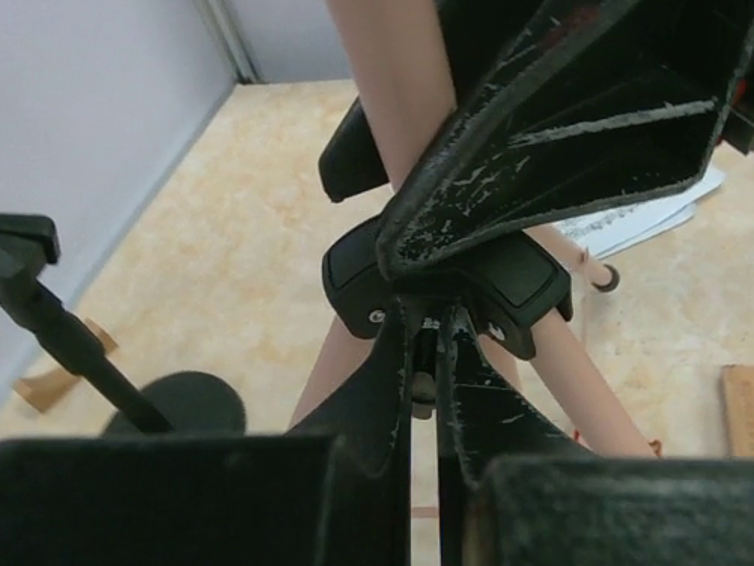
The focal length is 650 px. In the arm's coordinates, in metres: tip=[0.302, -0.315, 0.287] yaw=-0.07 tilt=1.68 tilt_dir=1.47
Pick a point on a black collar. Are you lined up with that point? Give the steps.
Black collar: pixel (512, 279)
Going straight down, the gripper lands at: (430, 323)
Error right in the image ~ 0.020 m
Error up in the image ~ 0.006 m
Image right, in the arm's axes = (cos(yaw), sin(yaw)) = (cos(-0.07), sin(-0.07)) = (0.998, -0.070)
Image up, in the arm's axes = (-sin(yaw), cos(yaw)) = (0.070, 0.998)
Move = error right * image right + error up * image up = 0.020 * (0.998, -0.070) + 0.006 * (0.070, 0.998) = (0.020, 0.005) m
Target = tip + move = (0.302, -0.315) + (0.020, 0.005) = (0.322, -0.310) m
Length of the move = sqrt(0.020**2 + 0.005**2) = 0.021 m
Lined up (within 0.02 m)? 0.021 >= 0.02, so no
